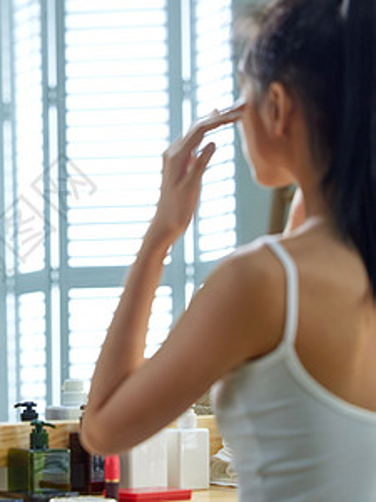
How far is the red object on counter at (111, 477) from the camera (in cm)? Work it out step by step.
Endpoints: (112, 455), (112, 498)
True span ≈ 6.8 cm
Span in the image = 498 − 455 = 43 px
Focal length ≈ 1740 px
Depth = focal length × true span / span in the image = 1740 × 6.8 / 43 = 275.2 cm
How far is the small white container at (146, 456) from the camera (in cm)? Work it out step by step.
Endpoints: (162, 430), (162, 488)
True span ≈ 9.2 cm
Span in the image = 488 − 430 = 58 px
Depth = focal length × true span / span in the image = 1740 × 9.2 / 58 = 276.0 cm
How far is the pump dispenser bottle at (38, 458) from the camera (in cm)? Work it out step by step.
Endpoints: (32, 402), (32, 496)
True span ≈ 14.7 cm
Span in the image = 496 − 402 = 94 px
Depth = focal length × true span / span in the image = 1740 × 14.7 / 94 = 272.1 cm
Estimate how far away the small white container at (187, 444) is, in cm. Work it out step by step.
Endpoints: (191, 408), (194, 490)
True span ≈ 13.3 cm
Span in the image = √((194 − 191)² + (490 − 408)²) = 82 px
Depth = focal length × true span / span in the image = 1740 × 13.3 / 82 = 282.2 cm
